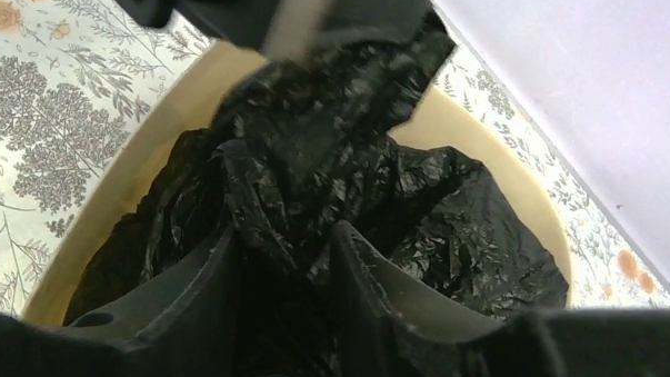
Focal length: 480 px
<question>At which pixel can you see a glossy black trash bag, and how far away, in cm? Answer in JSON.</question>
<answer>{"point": [461, 222], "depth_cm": 18.6}</answer>
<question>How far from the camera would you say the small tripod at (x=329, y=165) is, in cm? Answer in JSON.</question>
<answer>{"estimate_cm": null}</answer>
